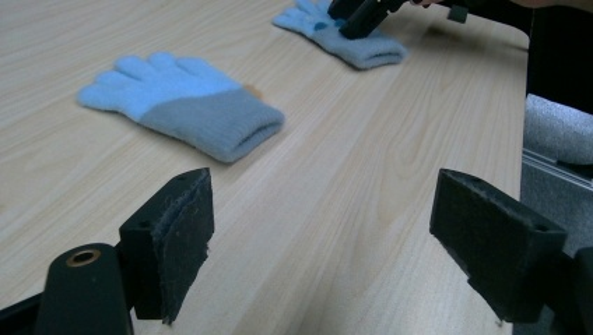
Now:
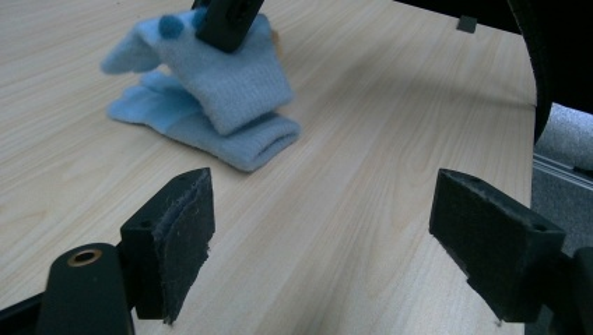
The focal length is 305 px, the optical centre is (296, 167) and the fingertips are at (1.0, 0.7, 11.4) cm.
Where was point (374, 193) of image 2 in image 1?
[360, 186]
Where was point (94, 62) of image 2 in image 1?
[65, 44]
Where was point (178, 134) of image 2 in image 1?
[153, 123]
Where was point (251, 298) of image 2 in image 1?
[228, 297]
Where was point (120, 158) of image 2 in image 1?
[90, 148]
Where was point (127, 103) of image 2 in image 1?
[100, 90]
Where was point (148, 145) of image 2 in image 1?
[121, 134]
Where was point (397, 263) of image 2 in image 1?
[384, 259]
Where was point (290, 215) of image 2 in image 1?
[272, 209]
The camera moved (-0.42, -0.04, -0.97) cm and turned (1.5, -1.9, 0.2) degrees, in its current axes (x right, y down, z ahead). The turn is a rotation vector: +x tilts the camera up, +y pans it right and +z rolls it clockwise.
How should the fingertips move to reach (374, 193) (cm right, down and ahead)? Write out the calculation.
Match in image 1: (360, 186)
Lens distortion: small
Without the rotation = (360, 186) rotated by (-1.5, 1.9, -0.2) degrees = (371, 194)
Disparity in x = 371 - 374 = -3 px, too small to triangulate
Depth ≈ 18.8 cm
Right of the camera = (x - centre x) × depth / focal length = (374 - 296) × 18.8 / 305 = 4.8 cm
Down from the camera = (y - centre y) × depth / focal length = (193 - 167) × 18.8 / 305 = 1.6 cm
From the fingertips = (right, down, depth) - fingertips = (4.8, 1.6, 18.8) - (1.0, 0.7, 11.4) = (3.8, 0.9, 7.4) cm
If I closed now, would that point be between the fingertips? no
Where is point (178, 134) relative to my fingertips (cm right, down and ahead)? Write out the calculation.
Match in image 1: (153, 123)
Lens distortion: small
Without the rotation = (153, 123) rotated by (-1.5, 1.9, -0.2) degrees = (165, 132)
Disparity in x = 165 - 178 = -13 px
Pixels from centre = 165 - 296 = -131 px
Depth = (focal length × move right - pixels from centre × move ahead) / disparity = (305 × (-0.42) - (-131) × (-0.97)) / (-13) = (-128.1 - 127.07) / (-13) = -255.17 / (-13) = 19.6 cm
Right of the camera = (x - centre x) × depth / focal length = (178 - 296) × 19.6 / 305 = -7.6 cm
Down from the camera = (y - centre y) × depth / focal length = (134 - 167) × 19.6 / 305 = -2.1 cm
From the fingertips = (right, down, depth) - fingertips = (-7.6, -2.1, 19.6) - (1.0, 0.7, 11.4) = (-8.6, -2.8, 8.2) cm
If I closed now, would that point be between the fingertips? no
